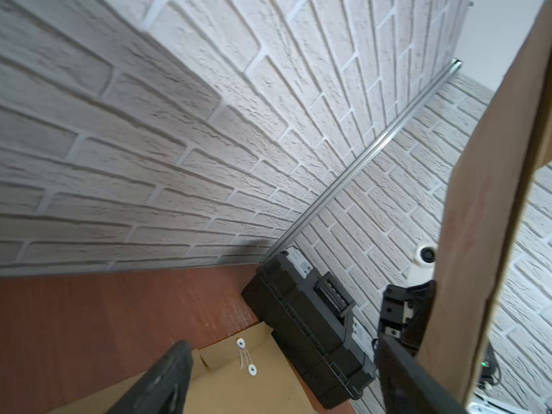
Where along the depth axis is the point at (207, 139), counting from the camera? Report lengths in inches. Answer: Close to 16.7 inches.
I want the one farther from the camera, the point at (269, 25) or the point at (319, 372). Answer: The point at (319, 372).
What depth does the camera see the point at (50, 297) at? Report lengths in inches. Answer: Looks like 15.1 inches.
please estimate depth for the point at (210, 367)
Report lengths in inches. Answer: Maybe 18.6 inches.
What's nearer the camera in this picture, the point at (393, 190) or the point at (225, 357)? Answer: Going with the point at (225, 357).
